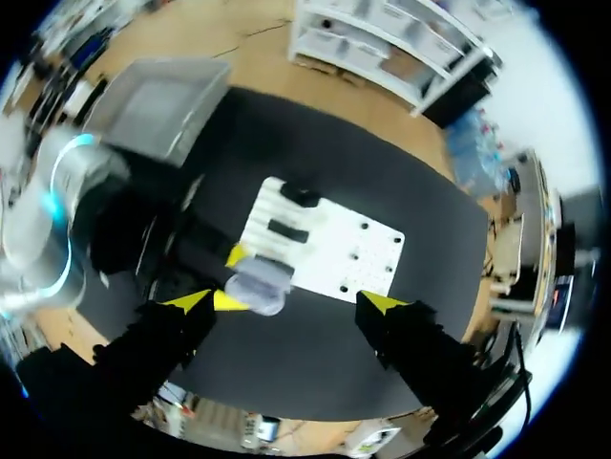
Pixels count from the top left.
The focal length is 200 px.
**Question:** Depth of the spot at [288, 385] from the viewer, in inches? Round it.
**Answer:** 12 in

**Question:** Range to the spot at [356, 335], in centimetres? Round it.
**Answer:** 34 cm

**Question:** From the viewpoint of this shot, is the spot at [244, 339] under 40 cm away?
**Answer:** yes

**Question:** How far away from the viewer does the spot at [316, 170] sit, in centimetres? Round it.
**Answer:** 37 cm

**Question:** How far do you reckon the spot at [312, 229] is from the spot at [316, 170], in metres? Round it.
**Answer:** 0.11 m

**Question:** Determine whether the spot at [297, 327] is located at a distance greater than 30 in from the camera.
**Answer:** no

